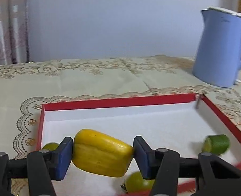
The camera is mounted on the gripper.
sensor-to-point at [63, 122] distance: 32.9 cm
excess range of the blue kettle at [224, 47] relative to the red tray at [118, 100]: 16.3 cm
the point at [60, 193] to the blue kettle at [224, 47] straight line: 55.4 cm
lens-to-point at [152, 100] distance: 37.5 cm
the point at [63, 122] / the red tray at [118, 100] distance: 10.4 cm
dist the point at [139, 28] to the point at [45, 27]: 58.9 cm
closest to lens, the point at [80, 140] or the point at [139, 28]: The point at [80, 140]
